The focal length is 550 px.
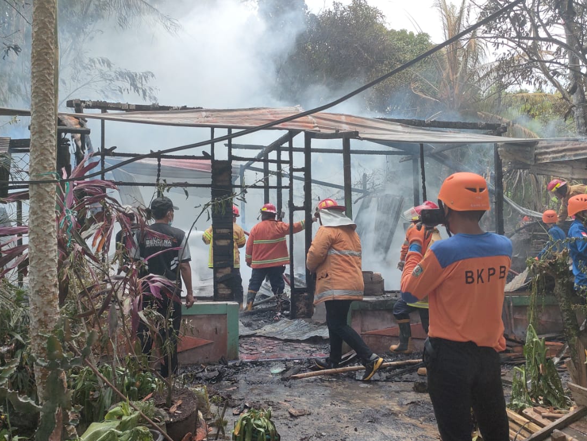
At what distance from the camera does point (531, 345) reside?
181 inches

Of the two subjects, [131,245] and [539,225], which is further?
[539,225]

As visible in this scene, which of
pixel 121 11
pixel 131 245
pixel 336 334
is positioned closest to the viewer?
pixel 131 245

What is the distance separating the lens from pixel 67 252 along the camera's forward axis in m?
3.29

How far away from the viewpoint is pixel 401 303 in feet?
23.1

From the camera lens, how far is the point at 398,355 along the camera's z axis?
7.33 meters

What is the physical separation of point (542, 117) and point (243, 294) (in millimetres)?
13988

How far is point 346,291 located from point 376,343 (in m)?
1.45

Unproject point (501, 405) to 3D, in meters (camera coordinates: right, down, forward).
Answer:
(1.16, 1.03, 3.04)

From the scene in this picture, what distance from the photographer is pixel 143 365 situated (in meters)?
4.10

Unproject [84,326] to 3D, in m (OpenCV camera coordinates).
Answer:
(-1.36, 0.69, 3.65)

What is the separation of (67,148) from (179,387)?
3867 mm

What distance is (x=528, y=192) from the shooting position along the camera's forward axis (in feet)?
55.8

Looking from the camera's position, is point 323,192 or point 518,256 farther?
point 323,192

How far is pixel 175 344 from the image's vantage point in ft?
15.3

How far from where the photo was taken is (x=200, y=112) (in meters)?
8.56

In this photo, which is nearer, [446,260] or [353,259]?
[446,260]

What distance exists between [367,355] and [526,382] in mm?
2013

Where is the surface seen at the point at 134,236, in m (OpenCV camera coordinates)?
(-1.62, 0.16, 5.68)

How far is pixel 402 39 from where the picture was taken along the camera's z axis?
2244 centimetres

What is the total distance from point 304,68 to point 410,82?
4353 mm

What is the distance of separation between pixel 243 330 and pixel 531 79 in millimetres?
8073

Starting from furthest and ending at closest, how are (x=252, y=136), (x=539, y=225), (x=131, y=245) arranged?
(x=252, y=136)
(x=539, y=225)
(x=131, y=245)
